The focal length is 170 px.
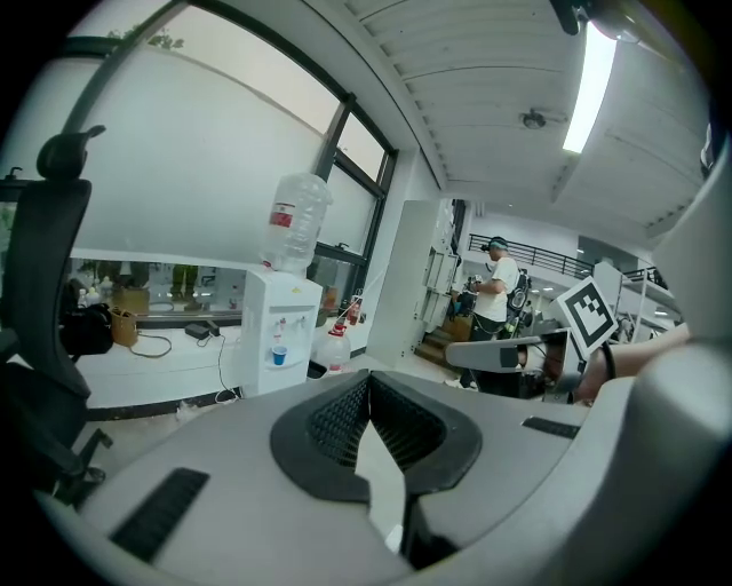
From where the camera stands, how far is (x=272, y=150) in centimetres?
93.1

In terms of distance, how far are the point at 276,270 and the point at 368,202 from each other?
152.7 cm

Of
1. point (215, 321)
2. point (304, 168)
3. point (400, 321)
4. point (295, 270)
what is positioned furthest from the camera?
point (400, 321)

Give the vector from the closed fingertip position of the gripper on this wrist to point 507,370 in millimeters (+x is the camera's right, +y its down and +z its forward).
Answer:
(133, 26, 27)

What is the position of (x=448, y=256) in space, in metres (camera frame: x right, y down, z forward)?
(0.927, -0.398, 1.840)

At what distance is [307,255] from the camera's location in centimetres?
78.1

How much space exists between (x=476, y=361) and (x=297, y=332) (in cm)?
84.1

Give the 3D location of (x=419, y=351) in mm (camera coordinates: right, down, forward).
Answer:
(745, 869, 2360)

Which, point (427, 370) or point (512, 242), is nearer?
point (427, 370)

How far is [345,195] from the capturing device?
5.169ft

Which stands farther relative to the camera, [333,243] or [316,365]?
[333,243]

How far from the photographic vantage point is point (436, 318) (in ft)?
6.960

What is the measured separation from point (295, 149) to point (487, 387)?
1669 millimetres

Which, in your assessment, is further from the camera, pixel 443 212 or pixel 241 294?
pixel 443 212

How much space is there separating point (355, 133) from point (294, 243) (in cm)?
162.5

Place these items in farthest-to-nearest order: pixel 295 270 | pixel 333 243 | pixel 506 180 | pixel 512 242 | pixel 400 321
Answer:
pixel 512 242 → pixel 506 180 → pixel 400 321 → pixel 333 243 → pixel 295 270

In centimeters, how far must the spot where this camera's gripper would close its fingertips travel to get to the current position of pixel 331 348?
119.9

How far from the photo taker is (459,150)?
6.157ft

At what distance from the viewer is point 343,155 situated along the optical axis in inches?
51.93

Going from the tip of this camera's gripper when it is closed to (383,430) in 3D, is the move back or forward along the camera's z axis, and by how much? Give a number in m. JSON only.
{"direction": "back", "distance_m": 0.022}

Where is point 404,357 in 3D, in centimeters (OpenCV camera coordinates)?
(43.9, 78.8, 196.4)

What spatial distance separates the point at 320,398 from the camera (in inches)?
2.85

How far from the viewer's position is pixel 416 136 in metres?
1.653

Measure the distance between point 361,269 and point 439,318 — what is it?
1.170 meters

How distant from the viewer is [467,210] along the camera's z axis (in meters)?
6.410

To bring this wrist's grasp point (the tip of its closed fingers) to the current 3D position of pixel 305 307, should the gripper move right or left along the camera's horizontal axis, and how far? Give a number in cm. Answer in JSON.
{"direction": "left", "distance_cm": 31.2}

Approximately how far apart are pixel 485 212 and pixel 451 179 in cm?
538.0
